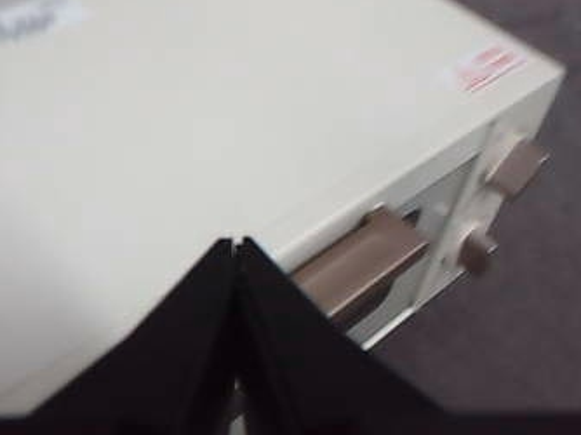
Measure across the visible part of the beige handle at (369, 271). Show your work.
True size ≈ 2.7 cm
Edge pixels: (341, 238), (386, 290)
Apparent size = √((386 - 341)² + (290 - 238)²) = 69 px
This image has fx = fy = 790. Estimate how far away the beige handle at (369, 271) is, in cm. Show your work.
Distance from the camera = focal length × true size / apparent size = 790 × 2.7 / 69 = 30.9 cm
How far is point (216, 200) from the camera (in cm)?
32.7
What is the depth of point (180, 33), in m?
0.413
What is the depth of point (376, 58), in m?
0.414
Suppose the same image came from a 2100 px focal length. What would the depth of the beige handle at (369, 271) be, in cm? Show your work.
Distance from the camera = focal length × true size / apparent size = 2100 × 2.7 / 69 = 82.2 cm
